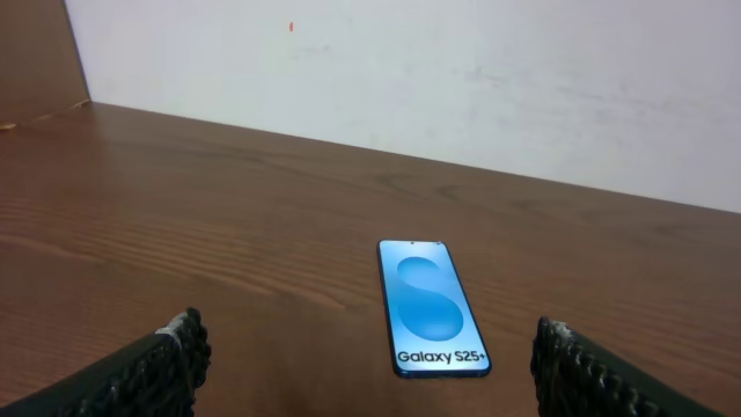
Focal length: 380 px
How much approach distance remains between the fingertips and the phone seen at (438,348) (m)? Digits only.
0.14
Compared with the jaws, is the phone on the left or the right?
right
